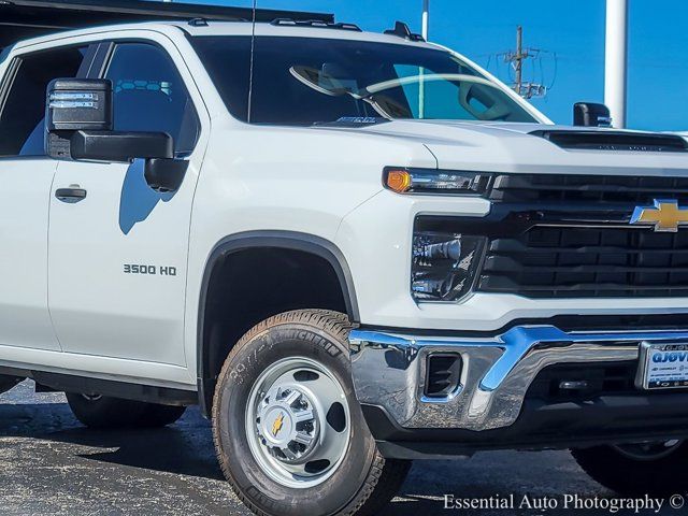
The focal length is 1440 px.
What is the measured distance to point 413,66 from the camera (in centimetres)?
657

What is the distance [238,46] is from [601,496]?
2.47 m

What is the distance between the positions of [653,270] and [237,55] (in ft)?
6.76

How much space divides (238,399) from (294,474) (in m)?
0.34

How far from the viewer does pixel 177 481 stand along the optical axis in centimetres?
643

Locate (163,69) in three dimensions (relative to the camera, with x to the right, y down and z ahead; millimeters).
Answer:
(-761, -797, 6074)

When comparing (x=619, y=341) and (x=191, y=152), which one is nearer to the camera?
(x=619, y=341)

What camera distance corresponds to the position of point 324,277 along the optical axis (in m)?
5.35

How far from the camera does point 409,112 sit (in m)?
6.11

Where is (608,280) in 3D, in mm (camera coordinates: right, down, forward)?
(892, 74, 4840)

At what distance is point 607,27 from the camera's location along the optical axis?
12094mm

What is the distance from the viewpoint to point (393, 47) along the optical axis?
665cm

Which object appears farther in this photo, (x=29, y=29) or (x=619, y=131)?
(x=29, y=29)

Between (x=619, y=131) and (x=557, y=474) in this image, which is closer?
(x=619, y=131)

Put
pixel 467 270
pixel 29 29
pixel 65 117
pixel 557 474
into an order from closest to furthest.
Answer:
pixel 467 270, pixel 65 117, pixel 557 474, pixel 29 29

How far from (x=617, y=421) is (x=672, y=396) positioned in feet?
0.77

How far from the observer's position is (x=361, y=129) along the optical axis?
516 centimetres

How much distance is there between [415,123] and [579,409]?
1276 millimetres

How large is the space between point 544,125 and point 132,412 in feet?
11.2

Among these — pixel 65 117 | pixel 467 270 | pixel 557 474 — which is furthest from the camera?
pixel 557 474

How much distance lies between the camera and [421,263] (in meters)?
4.69

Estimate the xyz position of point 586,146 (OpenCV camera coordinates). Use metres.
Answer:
(0.83, -0.38, 4.94)

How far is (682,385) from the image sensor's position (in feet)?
16.0
